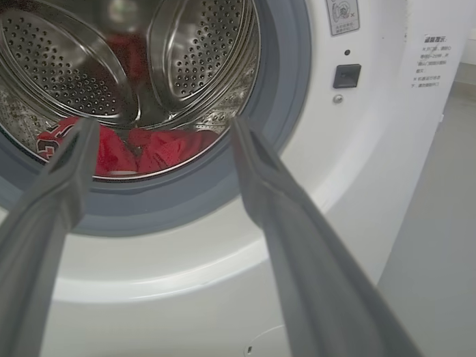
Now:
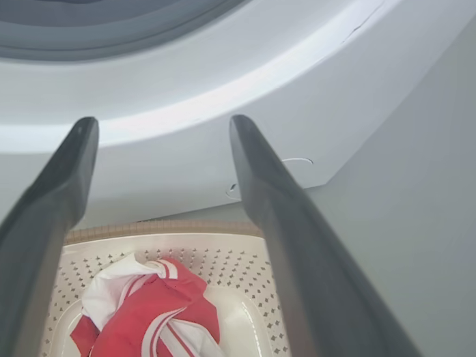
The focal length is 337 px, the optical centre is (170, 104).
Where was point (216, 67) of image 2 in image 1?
[219, 242]
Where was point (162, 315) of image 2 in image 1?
out of view
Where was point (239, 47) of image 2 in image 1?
[234, 228]
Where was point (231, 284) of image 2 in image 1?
out of view
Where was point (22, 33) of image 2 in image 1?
[91, 219]
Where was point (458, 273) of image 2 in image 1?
out of view
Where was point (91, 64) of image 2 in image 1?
[131, 239]
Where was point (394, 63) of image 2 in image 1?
[358, 240]
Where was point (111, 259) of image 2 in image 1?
out of view
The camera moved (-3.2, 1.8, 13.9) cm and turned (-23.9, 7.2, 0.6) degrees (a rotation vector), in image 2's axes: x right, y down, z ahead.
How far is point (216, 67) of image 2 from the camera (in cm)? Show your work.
Same point in image 1: (219, 242)
Lens distortion: small
Corrected for the turn = (219, 242) rotated by (23.9, -7.2, -0.6) degrees = (174, 93)
Disparity in x = 174 − 216 = -42 px
Pixels from centre = 174 − 170 = 4 px
Depth = (focal length × move right − pixels from centre × move ahead) ÷ disparity = (337 × (-3.2) − 4 × 13.9) ÷ (-42) = (-1078.4 − 55.6) ÷ (-42) = -1134 ÷ (-42) = 27.0 cm
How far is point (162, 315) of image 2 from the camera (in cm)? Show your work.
Same point in image 1: out of view, so can't triangulate
Depth by eye ≈ 33.6 cm
